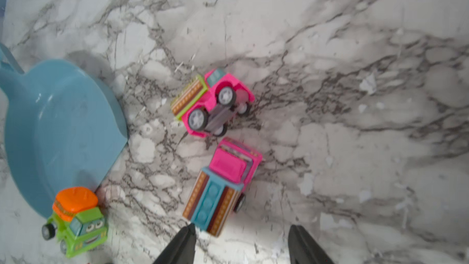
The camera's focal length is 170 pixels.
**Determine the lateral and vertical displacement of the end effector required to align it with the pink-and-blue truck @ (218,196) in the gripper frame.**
Go 0.011 m to the left and 0.021 m up.

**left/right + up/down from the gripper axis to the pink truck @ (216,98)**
To line the gripper up with the pink truck @ (216,98) in its own frame, it should move 0.013 m to the left and 0.063 m up.

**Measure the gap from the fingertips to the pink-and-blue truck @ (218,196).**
Around 0.025 m to the pink-and-blue truck @ (218,196).

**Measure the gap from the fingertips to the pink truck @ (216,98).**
Around 0.074 m to the pink truck @ (216,98).

